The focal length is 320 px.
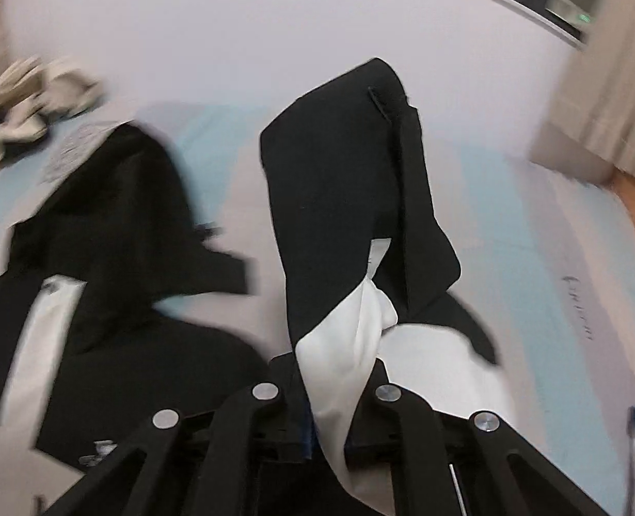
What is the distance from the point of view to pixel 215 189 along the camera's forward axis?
0.464 metres

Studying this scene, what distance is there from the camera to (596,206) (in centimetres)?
60.4

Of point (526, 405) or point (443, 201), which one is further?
point (443, 201)

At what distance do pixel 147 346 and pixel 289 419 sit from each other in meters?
0.256

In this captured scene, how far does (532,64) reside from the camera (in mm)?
523

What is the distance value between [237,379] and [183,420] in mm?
200

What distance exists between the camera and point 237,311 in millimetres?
340

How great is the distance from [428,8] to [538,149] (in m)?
0.480

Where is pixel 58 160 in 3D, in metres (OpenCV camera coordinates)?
(-0.527, -0.193, 0.462)

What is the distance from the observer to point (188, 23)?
513mm

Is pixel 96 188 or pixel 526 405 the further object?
pixel 96 188

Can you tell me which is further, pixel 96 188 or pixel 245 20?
pixel 245 20

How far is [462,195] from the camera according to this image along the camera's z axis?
53.6 cm

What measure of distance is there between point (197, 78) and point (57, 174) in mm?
376

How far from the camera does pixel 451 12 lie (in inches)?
18.83

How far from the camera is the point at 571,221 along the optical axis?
0.548m

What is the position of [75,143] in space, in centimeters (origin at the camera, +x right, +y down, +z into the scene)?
(-51.1, -23.5, 49.3)

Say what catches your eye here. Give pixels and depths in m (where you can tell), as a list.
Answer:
- curtain [631, 69]
- bed [552, 236]: 0.510 m
